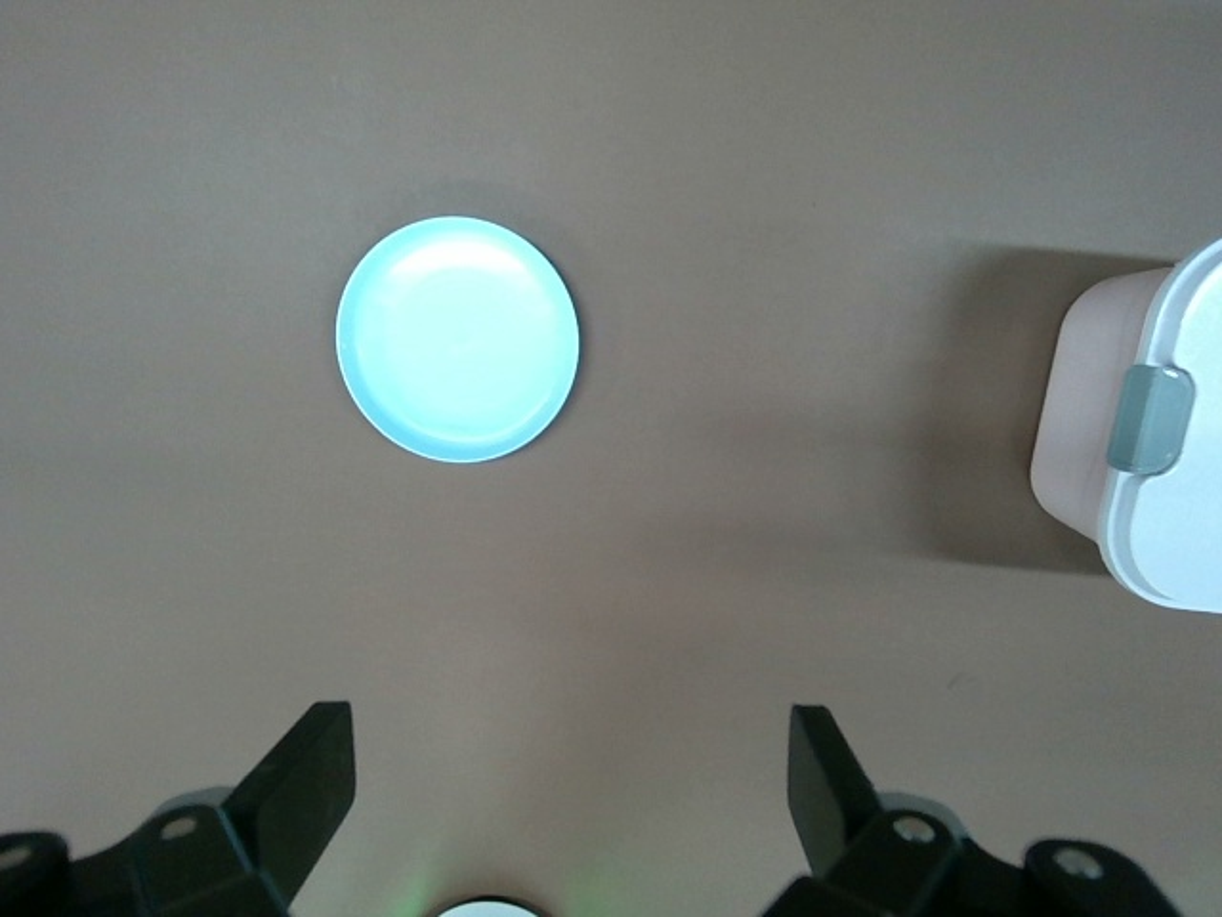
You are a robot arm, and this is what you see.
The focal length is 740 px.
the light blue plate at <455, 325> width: 184 mm
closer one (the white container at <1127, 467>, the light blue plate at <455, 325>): the white container
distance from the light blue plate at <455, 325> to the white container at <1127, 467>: 467 mm
